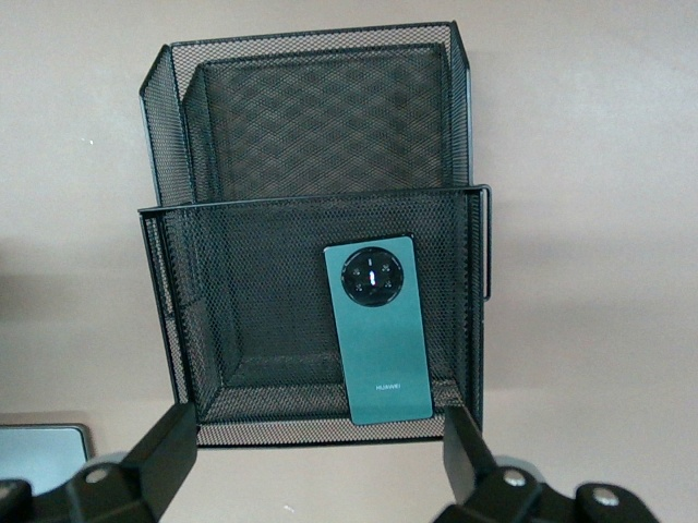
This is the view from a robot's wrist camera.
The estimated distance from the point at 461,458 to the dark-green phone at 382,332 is 0.21 m.
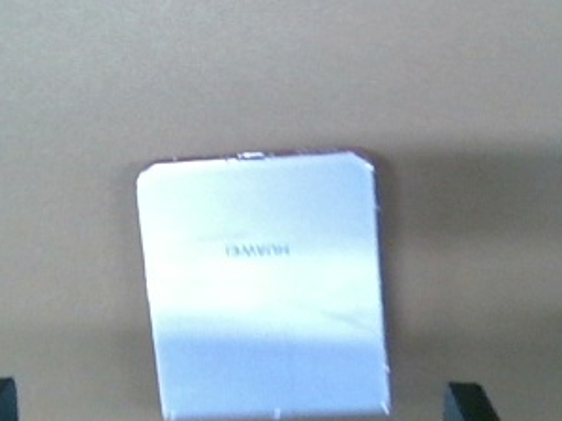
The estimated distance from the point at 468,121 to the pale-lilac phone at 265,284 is 0.08 m.
